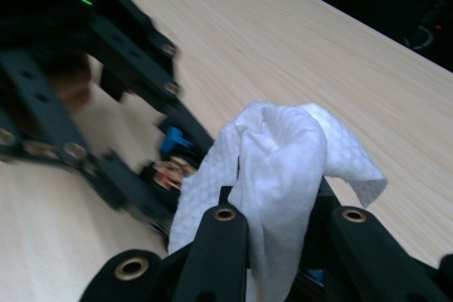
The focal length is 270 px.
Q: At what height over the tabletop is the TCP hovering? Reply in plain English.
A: The tips are 2.9 inches up.
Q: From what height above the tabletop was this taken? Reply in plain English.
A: The camera is at 6.3 inches.
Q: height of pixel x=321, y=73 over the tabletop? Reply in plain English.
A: Its height is 0.0 inches.
